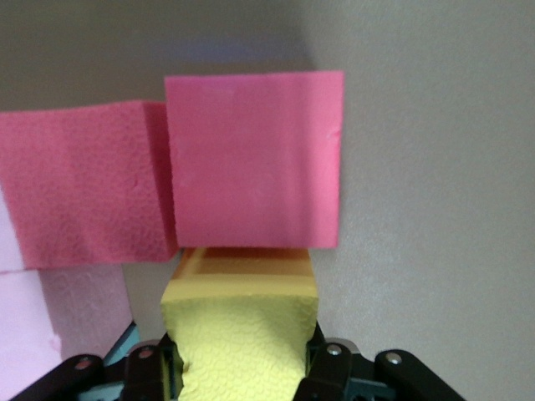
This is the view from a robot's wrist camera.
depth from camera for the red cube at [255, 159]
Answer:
About 10.9 cm
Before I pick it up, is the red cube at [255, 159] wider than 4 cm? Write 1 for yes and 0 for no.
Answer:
1
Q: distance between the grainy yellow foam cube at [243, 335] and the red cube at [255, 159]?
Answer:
About 6.3 cm
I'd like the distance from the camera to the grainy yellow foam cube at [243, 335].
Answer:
About 11.7 cm
